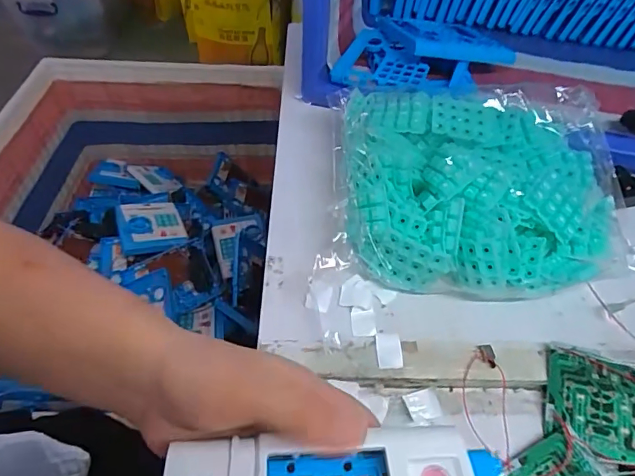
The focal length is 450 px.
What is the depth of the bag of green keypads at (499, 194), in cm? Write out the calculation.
Endpoints: (344, 194), (614, 194)
Actual size: about 27.5 cm
Apparent size = 614 - 344 = 270 px
Depth = focal length * actual size / apparent size = 450 * 27.5 / 270 = 45.8 cm
